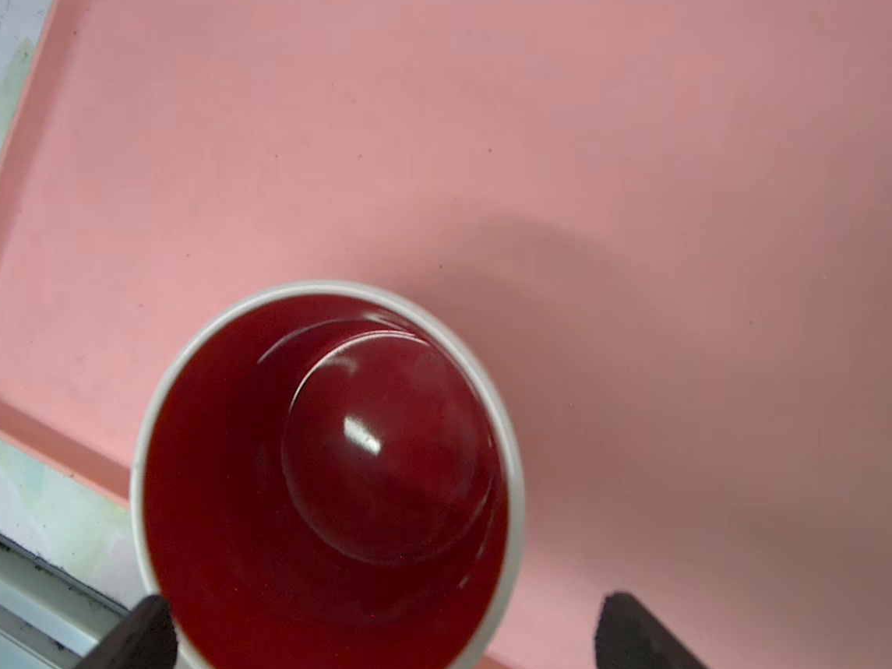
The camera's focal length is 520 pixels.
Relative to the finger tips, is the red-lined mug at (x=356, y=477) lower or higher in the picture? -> Higher
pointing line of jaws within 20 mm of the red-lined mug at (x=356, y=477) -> No
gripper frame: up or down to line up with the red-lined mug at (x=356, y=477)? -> down
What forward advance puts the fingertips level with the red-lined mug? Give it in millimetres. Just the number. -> 71
